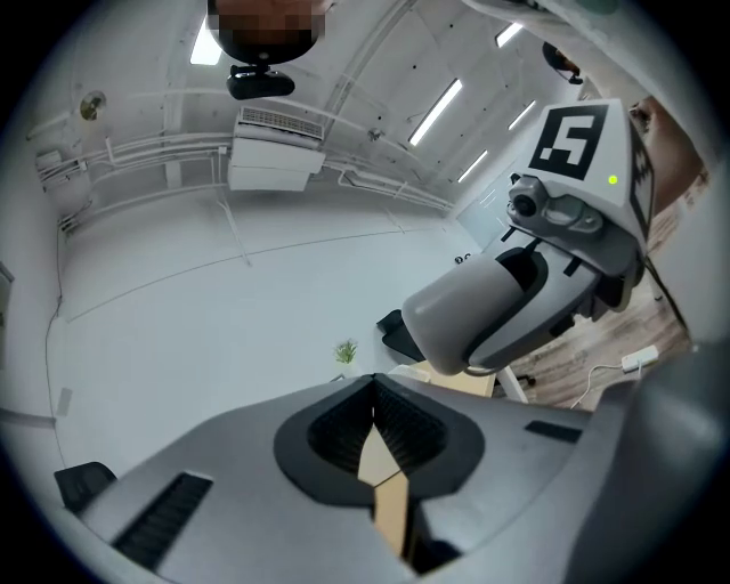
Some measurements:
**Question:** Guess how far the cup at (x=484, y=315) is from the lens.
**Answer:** about 12.0cm

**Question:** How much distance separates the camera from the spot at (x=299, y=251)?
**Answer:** about 163.2cm

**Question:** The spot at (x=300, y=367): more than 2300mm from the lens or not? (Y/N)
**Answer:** N

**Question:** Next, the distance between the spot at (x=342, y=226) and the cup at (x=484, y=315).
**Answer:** about 231.2cm

